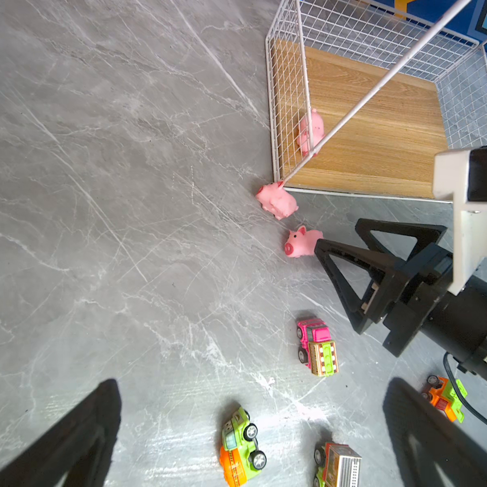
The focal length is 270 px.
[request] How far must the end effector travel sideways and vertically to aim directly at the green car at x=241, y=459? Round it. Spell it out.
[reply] one centimetre left, eighteen centimetres down
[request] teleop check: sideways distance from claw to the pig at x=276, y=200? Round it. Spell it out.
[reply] three centimetres right
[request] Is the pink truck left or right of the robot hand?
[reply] right
